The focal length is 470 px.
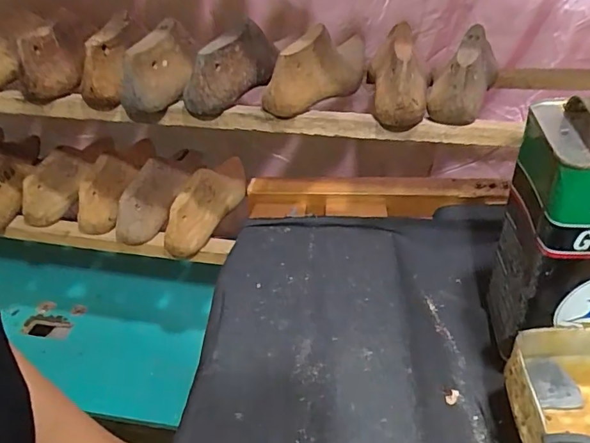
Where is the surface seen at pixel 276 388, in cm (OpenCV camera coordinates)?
(-1.8, 16.4, 46.5)

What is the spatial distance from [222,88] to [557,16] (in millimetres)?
680

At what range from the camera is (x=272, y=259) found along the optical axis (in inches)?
24.09

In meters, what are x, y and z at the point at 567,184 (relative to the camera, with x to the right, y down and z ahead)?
(0.195, -0.026, 0.338)

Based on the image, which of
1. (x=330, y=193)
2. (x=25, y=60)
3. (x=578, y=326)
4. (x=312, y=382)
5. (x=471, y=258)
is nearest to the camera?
(x=578, y=326)

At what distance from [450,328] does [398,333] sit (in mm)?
83

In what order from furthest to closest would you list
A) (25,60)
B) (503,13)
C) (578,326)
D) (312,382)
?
(503,13) > (25,60) > (312,382) > (578,326)

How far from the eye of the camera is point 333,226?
649mm

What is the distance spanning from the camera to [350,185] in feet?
2.326

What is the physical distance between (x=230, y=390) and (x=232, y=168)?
16.63 inches

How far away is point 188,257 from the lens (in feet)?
2.144

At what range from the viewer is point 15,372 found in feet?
0.767

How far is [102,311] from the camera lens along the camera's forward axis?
89.0 cm

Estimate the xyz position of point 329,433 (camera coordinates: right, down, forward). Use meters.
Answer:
(0.031, 0.190, 0.425)

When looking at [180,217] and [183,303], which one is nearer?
[180,217]

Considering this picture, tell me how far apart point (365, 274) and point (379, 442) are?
0.676 ft

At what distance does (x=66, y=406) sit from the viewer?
11.63 inches

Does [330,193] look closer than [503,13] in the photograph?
Yes

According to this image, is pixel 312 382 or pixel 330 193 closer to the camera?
pixel 312 382

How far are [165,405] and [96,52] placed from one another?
1.689 feet

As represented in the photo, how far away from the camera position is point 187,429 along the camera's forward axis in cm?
43.0

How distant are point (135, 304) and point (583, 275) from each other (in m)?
0.753

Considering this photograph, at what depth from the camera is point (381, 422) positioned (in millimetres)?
432
